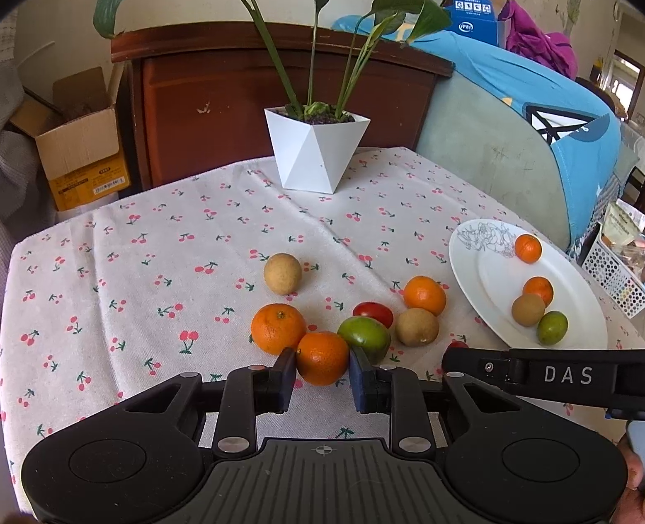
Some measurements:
**How much further from the camera does the spot at pixel x=418, y=148 appear to be than the spot at pixel x=297, y=330?**
36.9 centimeters

**The spot at pixel x=331, y=143 is how far from the spot at pixel x=151, y=260?**
19.9 centimeters

**Give me the difference in range between the spot at pixel x=331, y=143 and the spot at pixel x=107, y=311, the first being farther.**
11.9 centimeters

**Compute the depth of the spot at pixel x=381, y=95 in camera coordinates.**
40.7 centimeters

**As seen in the photo, which lies farther from the camera: the spot at pixel x=336, y=178 or the spot at pixel x=151, y=260?**
The spot at pixel x=336, y=178

**How far is the spot at pixel x=418, y=148 from the spot at pixel x=297, y=330?**
48.9 centimeters

**The spot at pixel x=336, y=178 and the spot at pixel x=381, y=95: distance?**
18.5 centimeters

